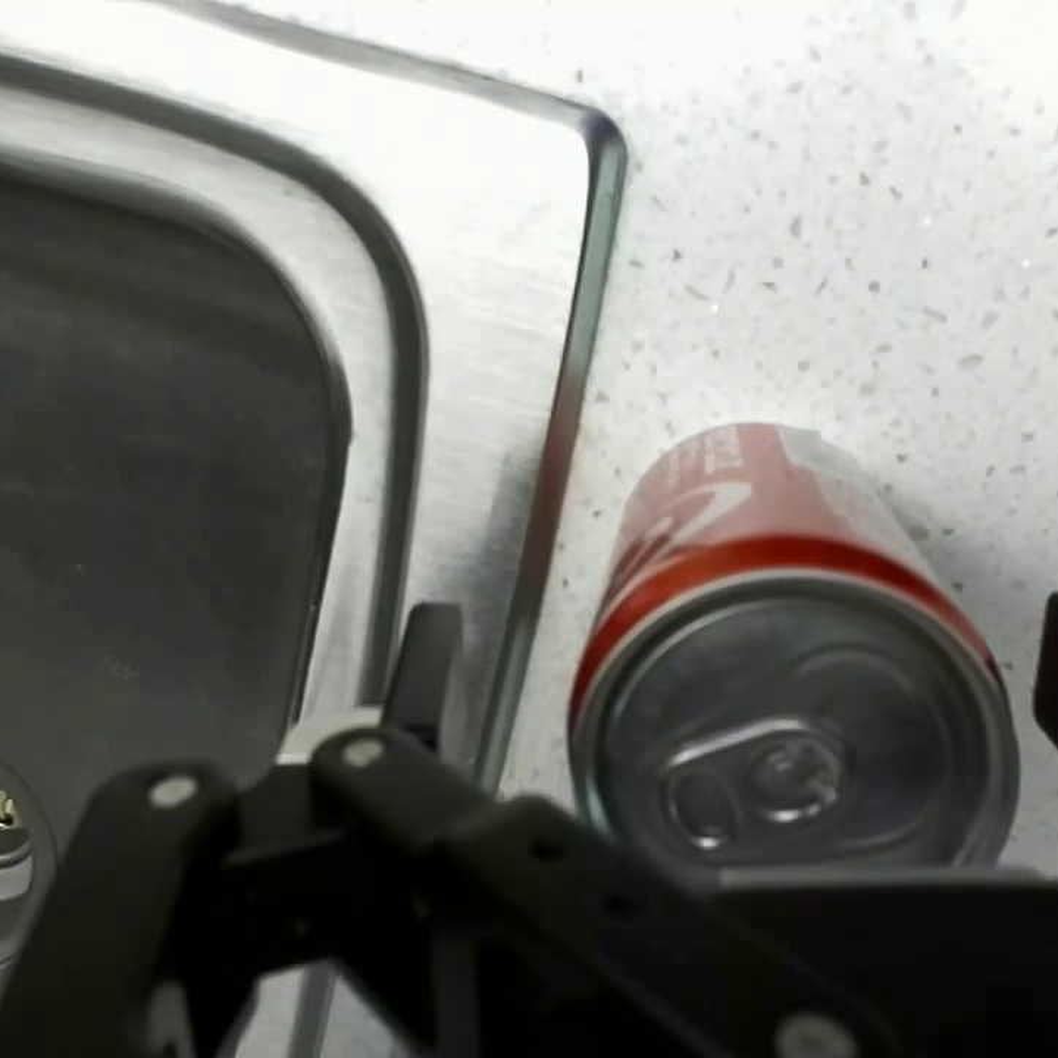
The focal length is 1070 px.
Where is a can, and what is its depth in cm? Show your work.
Location: (791, 739)
Endpoints: (578, 669), (979, 634)
Span in the image = √((979 - 578)² + (669 - 634)²) = 403 px
Actual span ≈ 5.0 cm
Distance from the camera = focal length × actual span / span in the image = 1070 × 5.0 / 403 = 13.3 cm
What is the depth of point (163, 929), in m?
0.09
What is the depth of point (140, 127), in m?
0.23
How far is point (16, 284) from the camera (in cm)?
37.0
